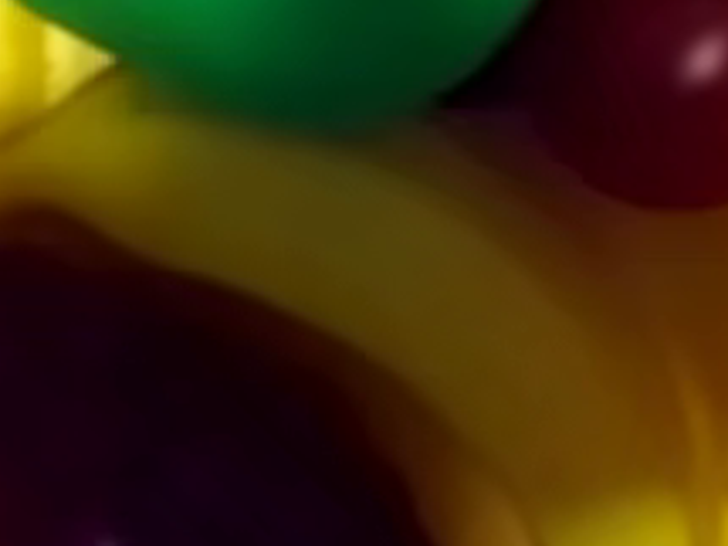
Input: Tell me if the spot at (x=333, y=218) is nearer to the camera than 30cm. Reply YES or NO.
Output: YES
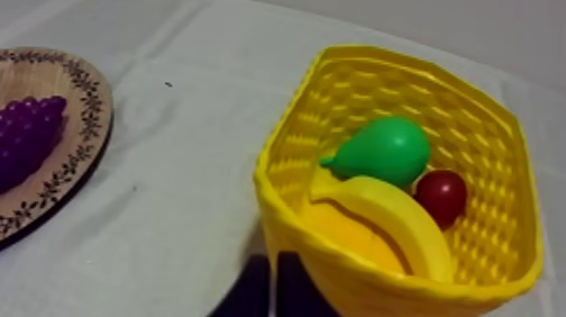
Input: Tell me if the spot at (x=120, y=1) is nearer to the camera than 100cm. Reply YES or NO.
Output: YES
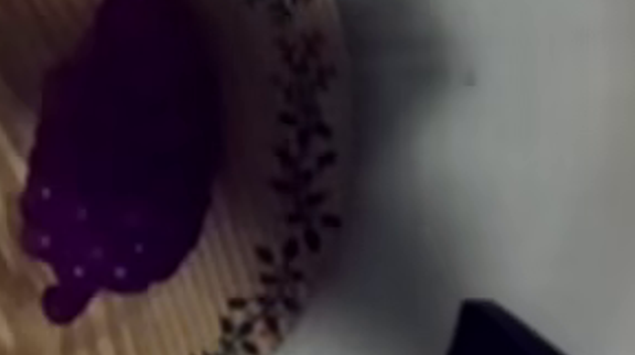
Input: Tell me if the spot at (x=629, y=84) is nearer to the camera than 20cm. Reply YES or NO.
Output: NO
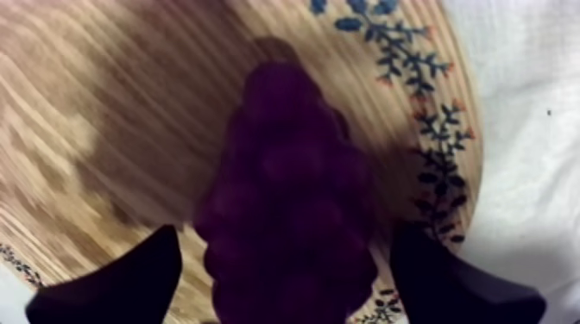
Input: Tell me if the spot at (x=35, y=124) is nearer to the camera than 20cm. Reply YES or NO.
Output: YES
